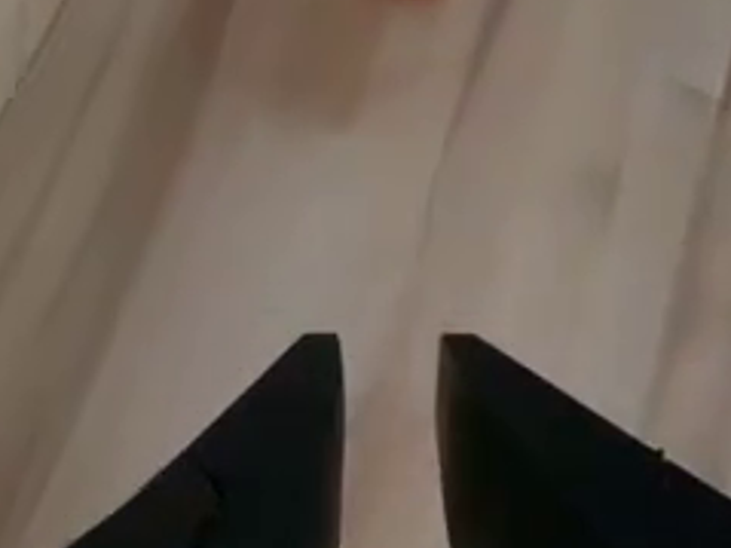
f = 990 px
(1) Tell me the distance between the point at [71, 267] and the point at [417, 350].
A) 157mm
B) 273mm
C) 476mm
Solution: A
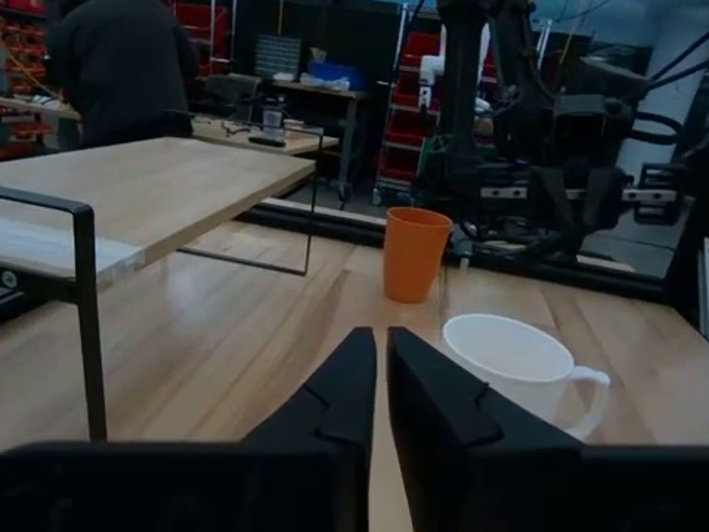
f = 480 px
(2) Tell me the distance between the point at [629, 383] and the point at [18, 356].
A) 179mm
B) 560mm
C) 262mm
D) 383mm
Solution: B
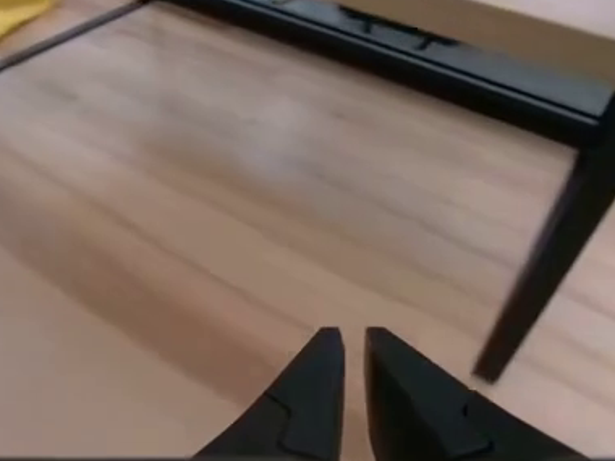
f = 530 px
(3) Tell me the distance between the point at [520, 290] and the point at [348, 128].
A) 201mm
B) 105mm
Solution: A
